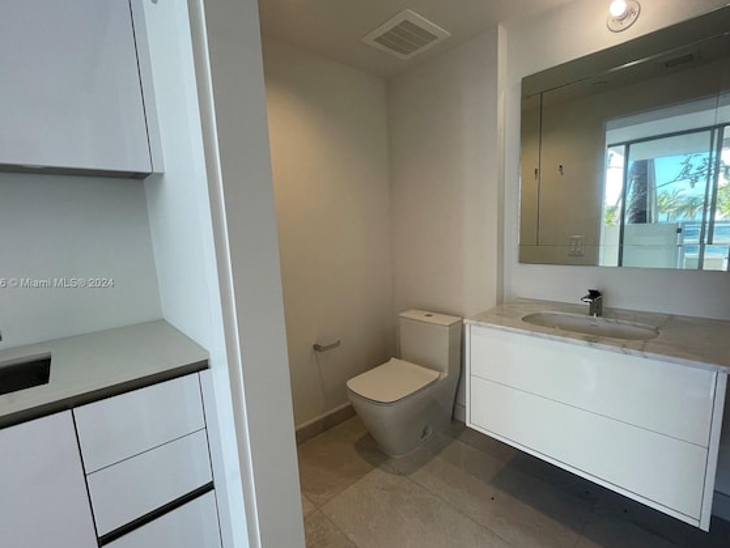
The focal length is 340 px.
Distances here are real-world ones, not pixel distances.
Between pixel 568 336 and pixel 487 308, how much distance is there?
70 centimetres

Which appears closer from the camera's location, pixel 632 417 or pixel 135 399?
pixel 135 399

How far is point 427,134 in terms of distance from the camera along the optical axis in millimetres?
2223

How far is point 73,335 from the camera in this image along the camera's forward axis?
1383 mm

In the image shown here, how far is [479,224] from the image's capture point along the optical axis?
2.02 metres

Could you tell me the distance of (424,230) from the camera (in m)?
2.33

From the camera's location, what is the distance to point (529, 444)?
1.50 m

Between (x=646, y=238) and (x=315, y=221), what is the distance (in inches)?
64.8

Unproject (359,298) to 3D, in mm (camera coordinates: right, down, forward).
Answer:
(-42, 176, 2386)

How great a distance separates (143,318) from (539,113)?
2163 millimetres

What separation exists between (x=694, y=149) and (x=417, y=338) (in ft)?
5.06

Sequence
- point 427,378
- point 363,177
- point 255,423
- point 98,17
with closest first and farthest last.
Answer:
point 255,423 < point 98,17 < point 427,378 < point 363,177

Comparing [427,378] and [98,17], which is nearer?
[98,17]

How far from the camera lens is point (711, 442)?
1.04 meters

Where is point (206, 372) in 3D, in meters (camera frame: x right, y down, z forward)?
(-0.50, 0.31, 1.08)

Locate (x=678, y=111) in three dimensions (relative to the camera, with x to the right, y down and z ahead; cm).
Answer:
(126, -65, 140)

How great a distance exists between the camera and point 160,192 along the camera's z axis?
1.29 meters

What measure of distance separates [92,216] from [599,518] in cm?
249

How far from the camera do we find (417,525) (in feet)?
4.87

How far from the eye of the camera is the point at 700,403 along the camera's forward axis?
105 cm

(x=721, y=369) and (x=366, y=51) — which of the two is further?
(x=366, y=51)

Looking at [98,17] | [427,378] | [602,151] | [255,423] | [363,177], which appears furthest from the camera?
[363,177]

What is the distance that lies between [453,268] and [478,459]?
1.11 m
